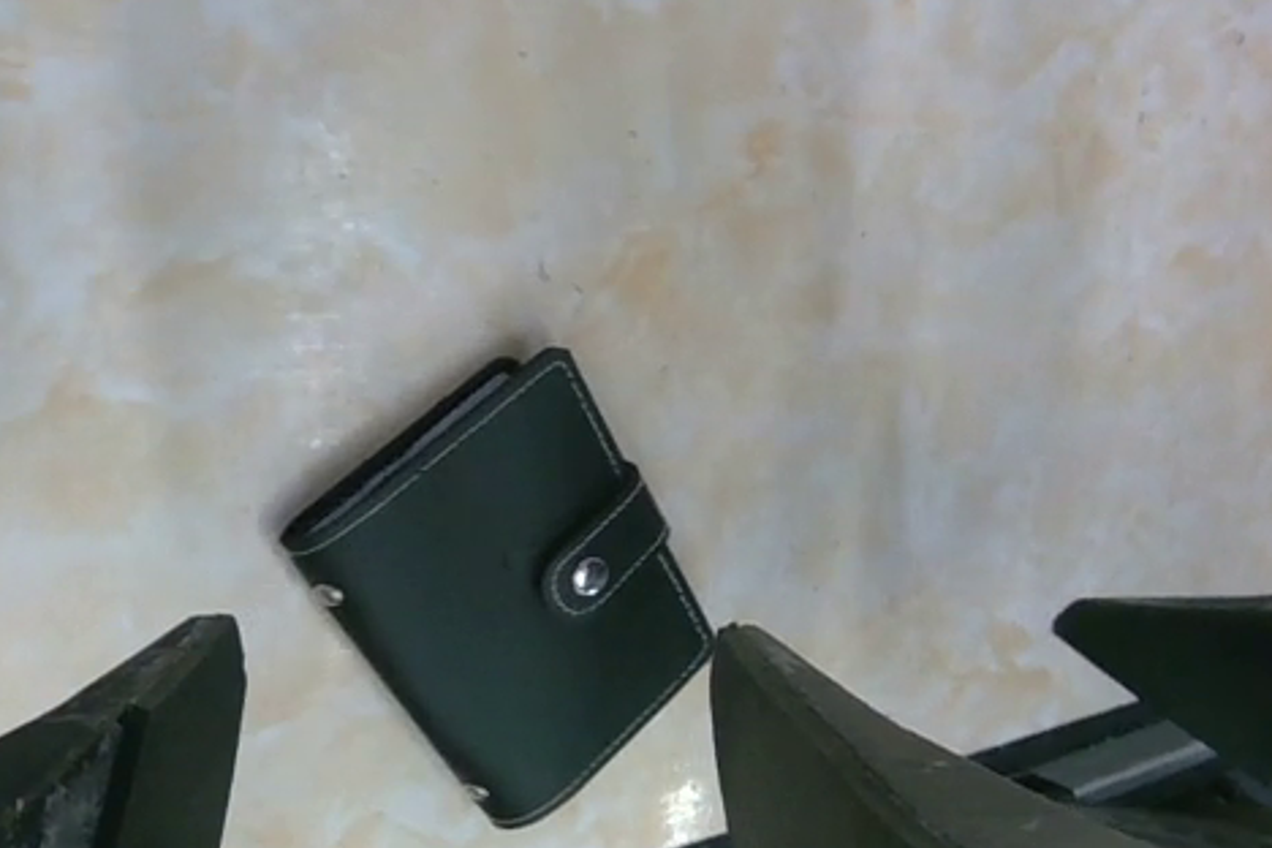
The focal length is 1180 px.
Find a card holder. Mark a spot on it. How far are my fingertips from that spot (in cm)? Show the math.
Where the fingertips would meet: at (467, 656), depth ≈ 14.9 cm
Card holder: at (485, 550), depth ≈ 28.0 cm
Forward = object depth - fingertip depth = 28.0 - 14.9 = 13.1 cm
Right of the fingertips ≈ 0.4 cm
Down from the fingertips ≈ -0.8 cm
Straight-line distance = √(forward² + right² + down²) = √(13.1² + 0.4² + (-0.8)²) = 13.1 cm
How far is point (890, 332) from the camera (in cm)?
34.5
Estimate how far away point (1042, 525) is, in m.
0.407
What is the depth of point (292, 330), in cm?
25.7
